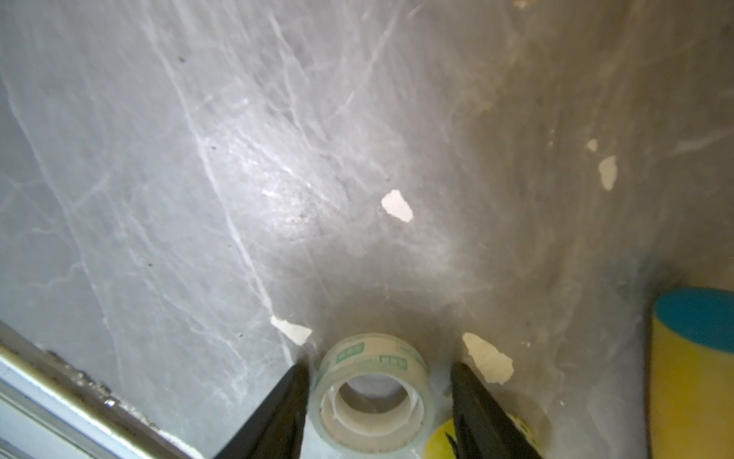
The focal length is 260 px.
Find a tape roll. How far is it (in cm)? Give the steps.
Location: (373, 356)
Opposite edges: (309, 406), (428, 383)
Span in the image = √((428 − 309)² + (406 − 383)²) = 121 px
Physical span ≈ 3.9 cm
Depth = focal length × physical span / span in the image = 260 × 3.9 / 121 = 8.4 cm
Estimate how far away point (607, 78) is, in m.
0.06
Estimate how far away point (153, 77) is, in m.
0.06
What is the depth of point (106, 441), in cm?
10.2
